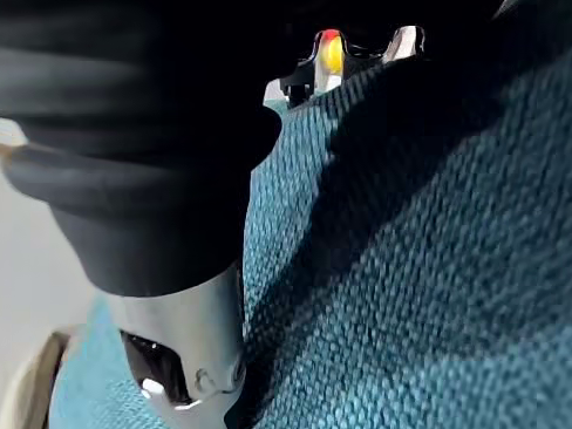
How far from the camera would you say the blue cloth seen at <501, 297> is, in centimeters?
7cm

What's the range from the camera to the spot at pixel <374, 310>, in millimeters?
76mm

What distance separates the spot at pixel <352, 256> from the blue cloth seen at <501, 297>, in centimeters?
3cm

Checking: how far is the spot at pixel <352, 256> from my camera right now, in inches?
3in

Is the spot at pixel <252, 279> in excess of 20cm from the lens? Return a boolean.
false

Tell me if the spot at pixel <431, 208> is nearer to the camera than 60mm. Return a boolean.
false

